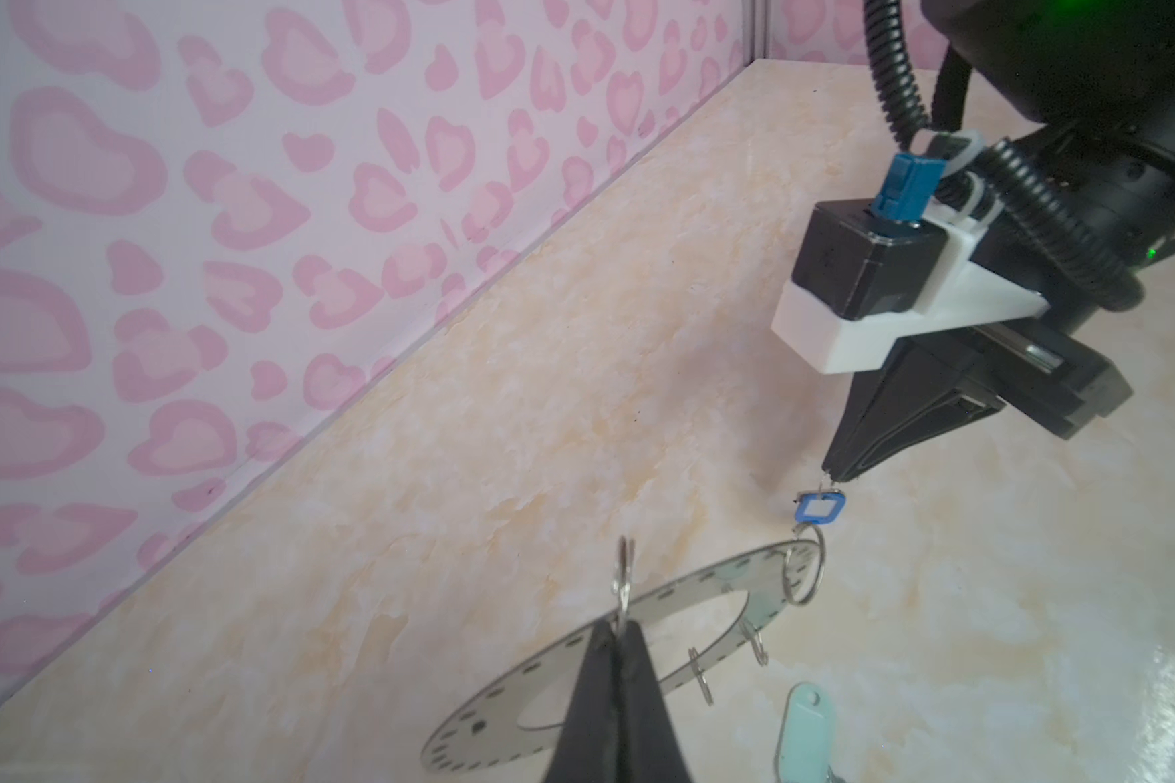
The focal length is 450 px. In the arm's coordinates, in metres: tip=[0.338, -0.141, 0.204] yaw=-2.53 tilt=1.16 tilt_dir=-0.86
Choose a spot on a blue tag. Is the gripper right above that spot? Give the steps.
Blue tag: pixel (819, 508)
Spot straight below the gripper: (695, 727)
Error right in the image ≈ 0.083 m
Error up in the image ≈ 0.089 m
Image right, in the arm's axes = (cos(yaw), sin(yaw)) = (cos(-2.53), sin(-2.53)) = (-0.819, -0.574)
Image up, in the arm's axes = (-sin(yaw), cos(yaw)) = (0.574, -0.819)
Move = error right × image right + error up × image up = 0.083 × (-0.819, -0.574) + 0.089 × (0.574, -0.819) = (-0.017, -0.121) m
Target = tip + move = (0.338, -0.141) + (-0.017, -0.121) = (0.321, -0.262) m
Length of the move = √((-0.017)² + (-0.121)²) = 0.122 m
Lined up (within 0.02 m)? 0.122 ≥ 0.02, so no
